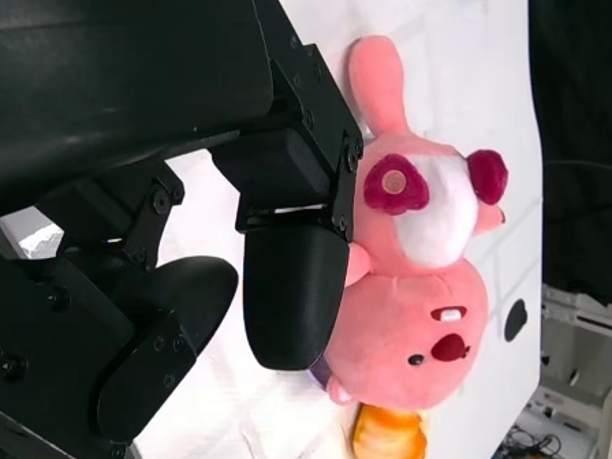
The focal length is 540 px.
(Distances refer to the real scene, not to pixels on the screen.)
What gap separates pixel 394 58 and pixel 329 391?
0.23 metres

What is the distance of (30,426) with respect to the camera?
7.8 cm

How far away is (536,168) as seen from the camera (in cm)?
65.5

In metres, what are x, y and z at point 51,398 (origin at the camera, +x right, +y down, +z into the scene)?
(-0.040, 0.026, 0.081)

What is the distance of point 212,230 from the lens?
0.32 meters

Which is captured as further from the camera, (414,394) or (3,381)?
(414,394)

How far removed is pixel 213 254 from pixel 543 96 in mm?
746

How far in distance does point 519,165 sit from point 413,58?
253 mm

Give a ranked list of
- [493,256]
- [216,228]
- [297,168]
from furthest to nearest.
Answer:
[493,256] > [216,228] > [297,168]

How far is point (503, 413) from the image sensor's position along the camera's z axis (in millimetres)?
768

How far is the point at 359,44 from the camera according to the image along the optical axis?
0.36 metres

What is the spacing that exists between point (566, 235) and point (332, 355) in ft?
2.61

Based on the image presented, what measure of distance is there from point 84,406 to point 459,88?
46.3 centimetres

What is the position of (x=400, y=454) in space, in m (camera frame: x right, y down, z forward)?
(0.081, 0.193, 0.459)

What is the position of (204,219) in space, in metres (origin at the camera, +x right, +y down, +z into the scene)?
(-0.059, -0.006, 0.310)

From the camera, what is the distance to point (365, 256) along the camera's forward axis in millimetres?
336

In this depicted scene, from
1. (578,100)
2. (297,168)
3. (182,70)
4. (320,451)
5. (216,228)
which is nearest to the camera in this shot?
(182,70)

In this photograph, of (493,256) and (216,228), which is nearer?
(216,228)

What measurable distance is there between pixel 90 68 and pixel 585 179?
0.99 m

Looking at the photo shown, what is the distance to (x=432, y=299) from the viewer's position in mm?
334

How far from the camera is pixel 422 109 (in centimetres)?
45.2

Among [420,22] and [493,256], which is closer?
[420,22]

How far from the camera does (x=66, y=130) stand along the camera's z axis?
60mm
